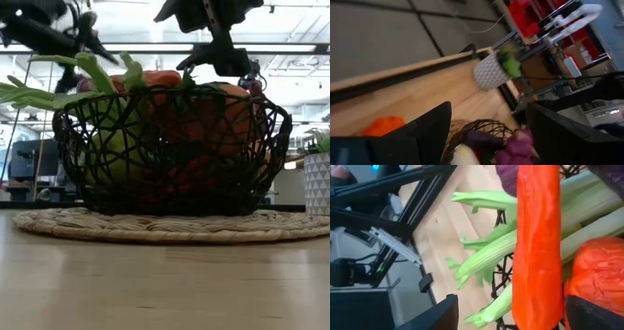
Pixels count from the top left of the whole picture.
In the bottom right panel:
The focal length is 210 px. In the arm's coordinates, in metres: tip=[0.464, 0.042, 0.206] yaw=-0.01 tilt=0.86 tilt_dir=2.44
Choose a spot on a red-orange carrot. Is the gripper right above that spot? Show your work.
Red-orange carrot: pixel (535, 247)
Spot straight below the gripper: (552, 301)
Gap right in the image ≈ -0.004 m
Gap up in the image ≈ 0.035 m
Image right, in the arm's axes = (cos(yaw), sin(yaw)) = (cos(-0.01), sin(-0.01)) = (1.000, -0.010)
Image up, in the arm's axes = (-sin(yaw), cos(yaw)) = (0.010, 1.000)
Move = gap right · image right + gap up · image up = -0.004 · (1.000, -0.010) + 0.035 · (0.010, 1.000) = (-0.004, 0.035) m
Goal = tip + move = (0.464, 0.042) + (-0.004, 0.035) = (0.460, 0.077) m
Distance to move = √((-0.004)² + 0.035²) = 0.035 m
Lined up (within 0.02 m)? 0.035 ≥ 0.02, so no
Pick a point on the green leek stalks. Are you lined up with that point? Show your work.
Green leek stalks: pixel (485, 259)
Spot straight below the gripper: (552, 301)
Gap right in the image ≈ -0.068 m
Gap up in the image ≈ 0.036 m
Image right, in the arm's axes = (cos(yaw), sin(yaw)) = (cos(-0.01), sin(-0.01)) = (1.000, -0.010)
Image up, in the arm's axes = (-sin(yaw), cos(yaw)) = (0.010, 1.000)
Move = gap right · image right + gap up · image up = -0.068 · (1.000, -0.010) + 0.036 · (0.010, 1.000) = (-0.068, 0.037) m
Goal = tip + move = (0.464, 0.042) + (-0.068, 0.037) = (0.396, 0.079) m
Distance to move = √((-0.068)² + 0.037²) = 0.077 m
Lined up (within 0.02 m)? 0.077 ≥ 0.02, so no
